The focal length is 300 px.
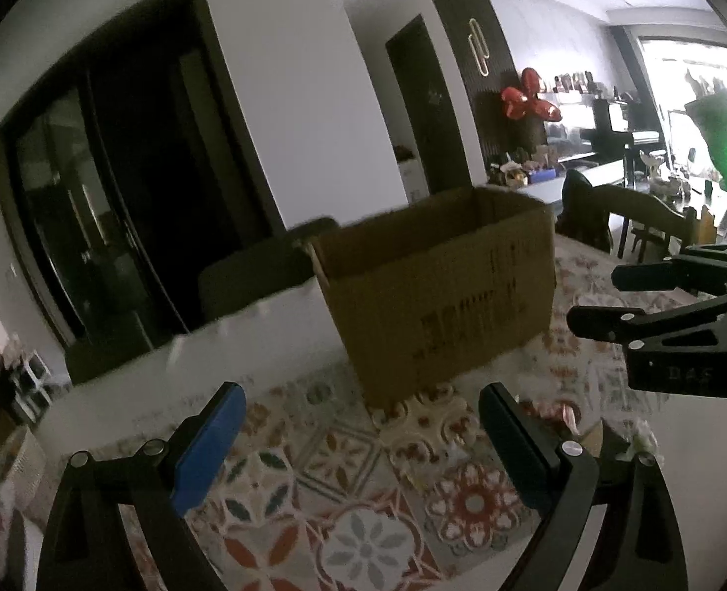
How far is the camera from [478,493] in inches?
7.31

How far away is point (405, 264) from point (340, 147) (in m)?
1.191

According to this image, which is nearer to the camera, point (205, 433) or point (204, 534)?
point (205, 433)

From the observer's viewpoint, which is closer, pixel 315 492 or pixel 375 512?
pixel 375 512

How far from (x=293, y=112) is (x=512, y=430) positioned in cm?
135.9

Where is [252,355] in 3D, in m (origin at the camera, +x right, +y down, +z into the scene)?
(-0.176, 0.094, 0.454)

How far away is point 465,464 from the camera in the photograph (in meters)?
0.212

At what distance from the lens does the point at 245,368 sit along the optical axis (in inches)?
16.76

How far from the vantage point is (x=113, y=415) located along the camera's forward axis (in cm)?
40.0

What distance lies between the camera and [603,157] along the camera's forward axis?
7.526 ft

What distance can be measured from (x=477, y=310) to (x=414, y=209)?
156mm

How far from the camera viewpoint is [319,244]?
346 mm

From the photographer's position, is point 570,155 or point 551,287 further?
point 570,155

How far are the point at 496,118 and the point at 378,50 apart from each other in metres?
1.787

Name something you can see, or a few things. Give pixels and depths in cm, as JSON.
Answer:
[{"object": "patterned tablecloth", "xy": [365, 548], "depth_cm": 17.0}, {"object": "box", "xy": [439, 291], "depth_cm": 24.3}]

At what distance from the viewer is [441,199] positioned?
1.176 ft

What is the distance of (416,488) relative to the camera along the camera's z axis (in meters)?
0.207

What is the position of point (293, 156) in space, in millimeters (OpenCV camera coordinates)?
(-298, -594, 1184)
